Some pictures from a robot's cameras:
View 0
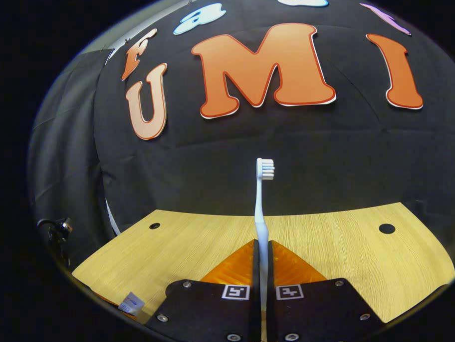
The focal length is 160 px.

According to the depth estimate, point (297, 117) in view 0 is 356 mm from the camera.
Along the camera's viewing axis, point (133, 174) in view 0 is 691 mm out.
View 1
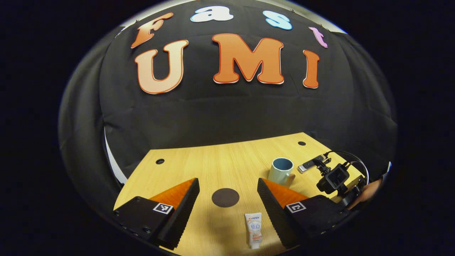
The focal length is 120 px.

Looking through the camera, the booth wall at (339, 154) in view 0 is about 343 mm away.
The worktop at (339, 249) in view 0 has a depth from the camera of 272 mm.
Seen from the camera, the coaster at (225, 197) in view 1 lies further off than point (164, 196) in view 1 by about 264 mm.
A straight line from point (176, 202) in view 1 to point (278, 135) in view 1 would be 764 mm long.
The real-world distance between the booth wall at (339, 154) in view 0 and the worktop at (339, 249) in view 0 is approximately 285 mm.
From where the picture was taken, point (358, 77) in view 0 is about 232 mm away.
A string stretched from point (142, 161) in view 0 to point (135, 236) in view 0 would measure 372 mm.
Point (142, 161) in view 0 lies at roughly 674 mm from the camera.
